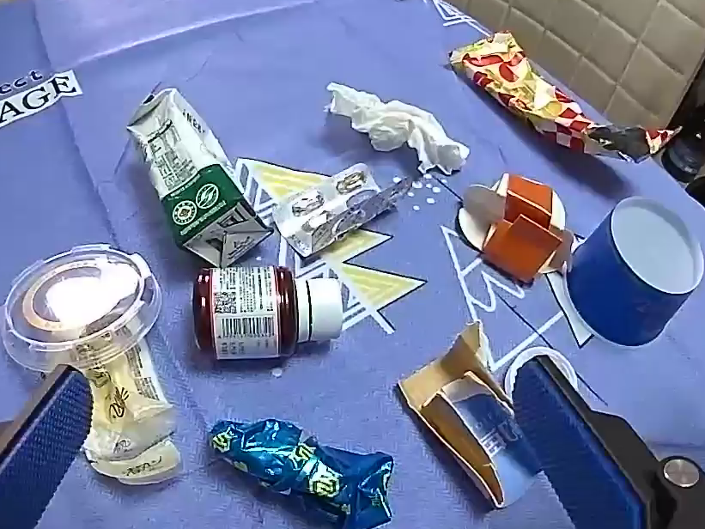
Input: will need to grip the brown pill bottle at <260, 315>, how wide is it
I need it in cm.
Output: 4.4
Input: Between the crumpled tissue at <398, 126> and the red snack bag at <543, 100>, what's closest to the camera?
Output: crumpled tissue
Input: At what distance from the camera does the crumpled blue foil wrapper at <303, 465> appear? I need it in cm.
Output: 19.4
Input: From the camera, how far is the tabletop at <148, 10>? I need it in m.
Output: 0.480
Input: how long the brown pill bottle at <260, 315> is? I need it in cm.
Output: 7.0
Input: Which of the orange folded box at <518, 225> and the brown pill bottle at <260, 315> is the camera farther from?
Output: orange folded box
